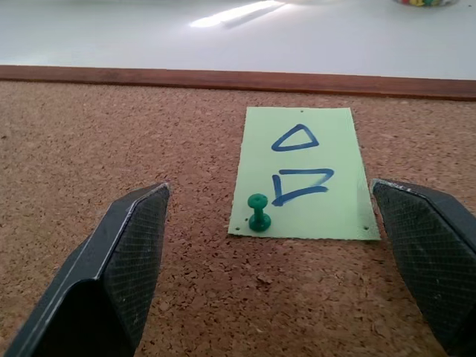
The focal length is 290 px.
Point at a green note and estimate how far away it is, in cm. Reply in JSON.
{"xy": [301, 159], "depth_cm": 14.0}
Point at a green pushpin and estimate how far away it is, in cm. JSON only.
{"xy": [260, 221], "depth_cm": 11.5}
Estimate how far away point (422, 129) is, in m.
0.149
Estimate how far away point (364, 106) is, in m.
0.165
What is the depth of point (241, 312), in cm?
9.6
